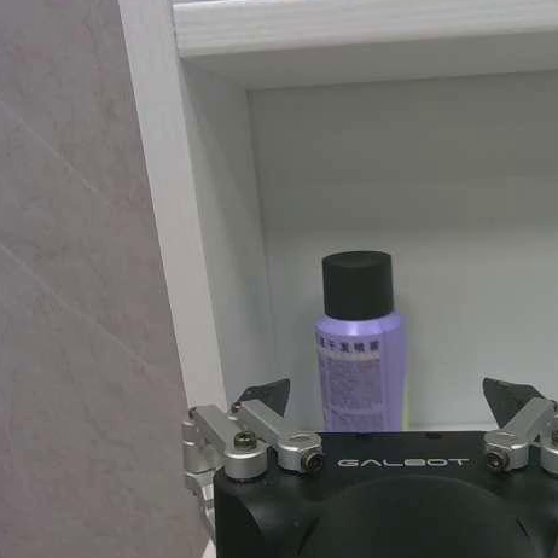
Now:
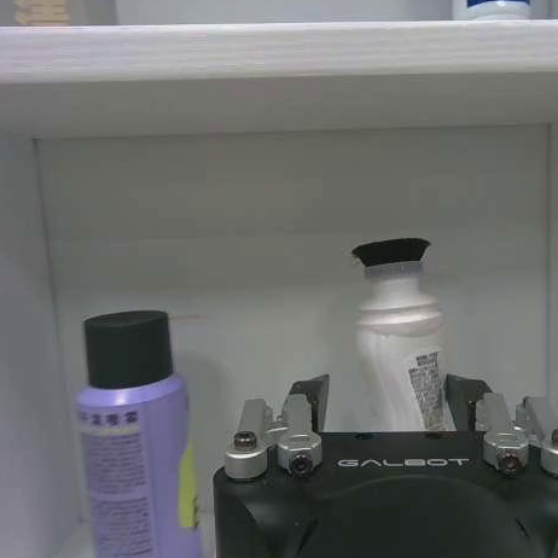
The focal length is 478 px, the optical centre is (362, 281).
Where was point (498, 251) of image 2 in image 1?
out of view
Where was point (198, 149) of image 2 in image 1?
[403, 92]
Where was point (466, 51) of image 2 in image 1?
out of view
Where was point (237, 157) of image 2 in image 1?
[440, 100]
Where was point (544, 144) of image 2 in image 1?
out of view
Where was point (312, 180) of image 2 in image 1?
[513, 121]
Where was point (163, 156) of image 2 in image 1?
[369, 100]
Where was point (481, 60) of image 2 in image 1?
out of view
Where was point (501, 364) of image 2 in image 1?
out of view
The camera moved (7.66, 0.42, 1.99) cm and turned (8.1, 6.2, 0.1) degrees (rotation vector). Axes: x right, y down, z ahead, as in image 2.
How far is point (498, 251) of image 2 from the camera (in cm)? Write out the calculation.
In image 1: out of view, so can't triangulate
Estimated depth ~ 25.3 cm
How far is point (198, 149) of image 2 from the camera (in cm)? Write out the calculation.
In image 1: (403, 92)
Lens distortion: small
With the camera's turn undone = (403, 92) rotated by (-8.1, -6.2, -0.1) degrees = (350, 167)
Disparity in x = 350 - 198 = 152 px
Pixels from centre = 350 - 362 = -12 px
Depth = (focal length * move right - pixels from centre * move ahead) / disparity = (478 * 7.66 - (-12) * 1.99) / 152 = (3661.48 - (-23.88)) / 152 = 3685.36 / 152 = 24.2 cm
